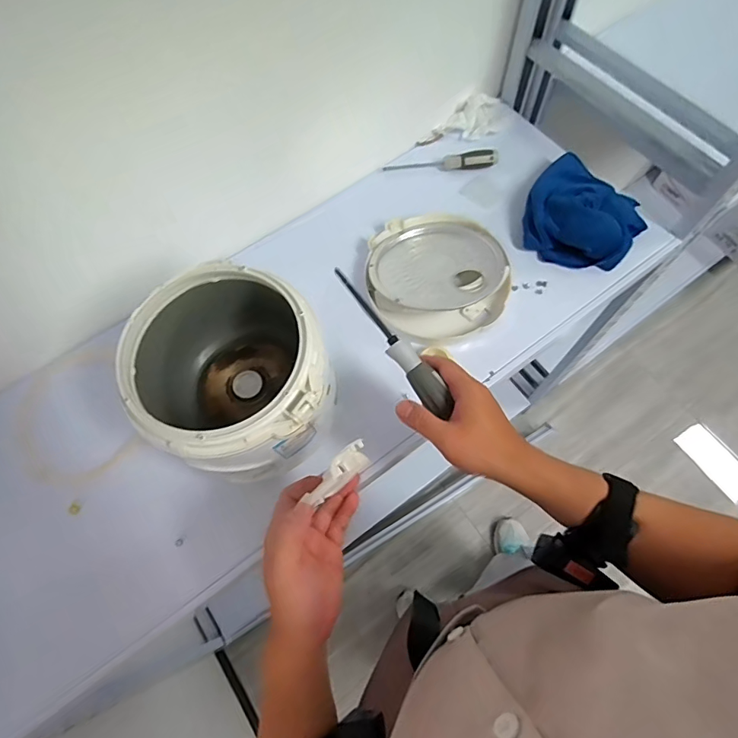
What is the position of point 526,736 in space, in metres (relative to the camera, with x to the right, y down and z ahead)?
(0.086, 0.200, 0.253)

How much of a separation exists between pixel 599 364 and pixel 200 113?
1534 millimetres

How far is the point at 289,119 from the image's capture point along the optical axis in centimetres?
77.6

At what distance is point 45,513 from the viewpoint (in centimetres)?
62.7

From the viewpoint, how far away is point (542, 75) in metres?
0.802

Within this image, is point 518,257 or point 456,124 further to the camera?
point 456,124

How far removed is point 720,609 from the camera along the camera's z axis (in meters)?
0.240

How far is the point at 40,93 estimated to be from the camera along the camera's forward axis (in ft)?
2.038

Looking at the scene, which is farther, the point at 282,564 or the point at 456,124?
the point at 456,124

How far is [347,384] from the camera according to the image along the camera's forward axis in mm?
874

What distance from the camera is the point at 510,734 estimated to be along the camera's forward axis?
0.261 metres

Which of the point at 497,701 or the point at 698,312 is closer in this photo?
the point at 497,701

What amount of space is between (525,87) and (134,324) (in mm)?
780

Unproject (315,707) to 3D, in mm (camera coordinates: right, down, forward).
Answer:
(-43, 271, 371)

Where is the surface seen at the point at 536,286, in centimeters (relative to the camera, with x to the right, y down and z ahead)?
(24.7, -12.2, 68.6)

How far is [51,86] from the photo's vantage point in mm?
626

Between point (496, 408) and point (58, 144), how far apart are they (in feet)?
2.254

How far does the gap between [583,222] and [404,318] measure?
0.288 metres

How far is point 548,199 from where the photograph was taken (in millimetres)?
681

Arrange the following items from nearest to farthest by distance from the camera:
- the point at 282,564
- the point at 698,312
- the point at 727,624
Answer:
the point at 727,624, the point at 282,564, the point at 698,312

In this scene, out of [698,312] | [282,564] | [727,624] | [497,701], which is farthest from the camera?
[698,312]

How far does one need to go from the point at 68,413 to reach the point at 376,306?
0.459 m

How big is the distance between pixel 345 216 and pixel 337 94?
0.192 meters
